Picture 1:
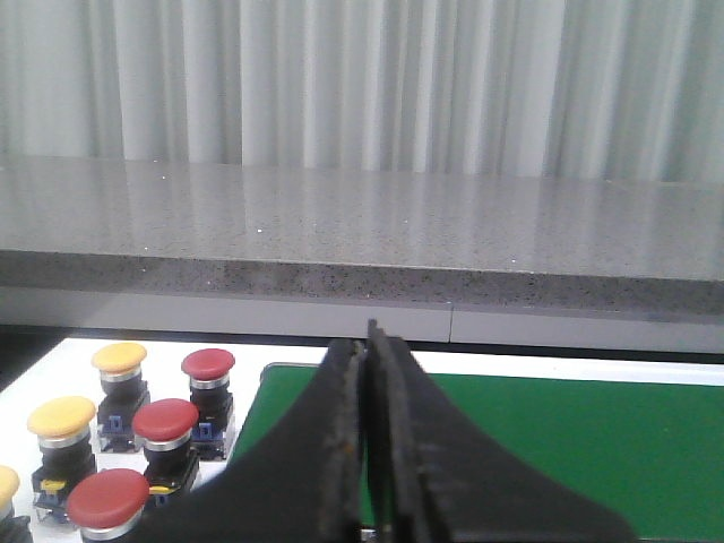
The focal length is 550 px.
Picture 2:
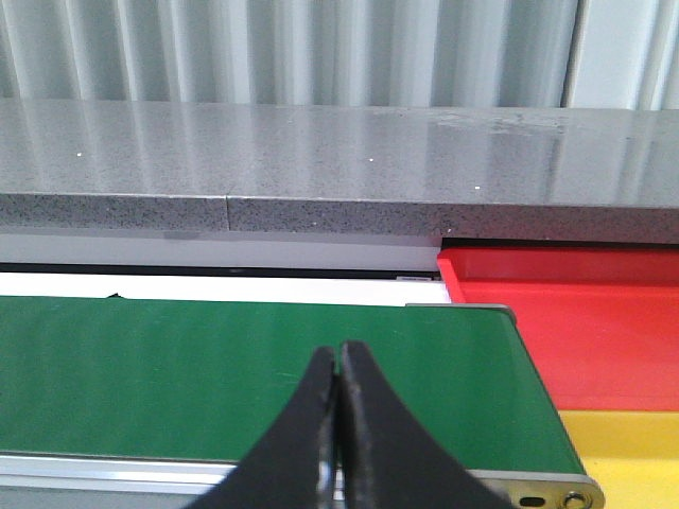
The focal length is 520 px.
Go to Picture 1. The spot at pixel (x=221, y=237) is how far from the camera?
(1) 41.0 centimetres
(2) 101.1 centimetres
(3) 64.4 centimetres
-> (3)
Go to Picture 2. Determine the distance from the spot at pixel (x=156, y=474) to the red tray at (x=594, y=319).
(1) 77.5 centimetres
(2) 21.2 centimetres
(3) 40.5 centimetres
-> (3)
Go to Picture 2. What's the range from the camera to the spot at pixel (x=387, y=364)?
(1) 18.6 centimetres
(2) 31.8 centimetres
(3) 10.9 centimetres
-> (2)
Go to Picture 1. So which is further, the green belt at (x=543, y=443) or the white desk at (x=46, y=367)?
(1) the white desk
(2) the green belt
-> (1)
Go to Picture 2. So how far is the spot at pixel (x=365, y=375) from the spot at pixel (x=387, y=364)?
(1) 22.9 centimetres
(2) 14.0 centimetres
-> (1)
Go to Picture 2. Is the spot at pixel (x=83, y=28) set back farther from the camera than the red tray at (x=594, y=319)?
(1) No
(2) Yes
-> (2)
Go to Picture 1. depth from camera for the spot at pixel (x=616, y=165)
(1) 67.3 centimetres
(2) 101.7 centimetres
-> (2)
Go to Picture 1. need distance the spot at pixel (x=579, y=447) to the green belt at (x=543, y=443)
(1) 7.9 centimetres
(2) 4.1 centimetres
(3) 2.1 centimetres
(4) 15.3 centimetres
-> (3)
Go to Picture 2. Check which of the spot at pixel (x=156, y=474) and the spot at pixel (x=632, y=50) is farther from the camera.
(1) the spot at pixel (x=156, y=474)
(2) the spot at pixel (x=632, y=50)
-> (2)
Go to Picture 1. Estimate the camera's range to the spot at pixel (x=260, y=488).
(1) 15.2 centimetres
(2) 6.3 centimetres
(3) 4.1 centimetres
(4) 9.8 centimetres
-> (2)
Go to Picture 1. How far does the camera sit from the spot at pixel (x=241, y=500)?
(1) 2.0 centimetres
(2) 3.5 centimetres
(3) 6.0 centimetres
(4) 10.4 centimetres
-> (3)
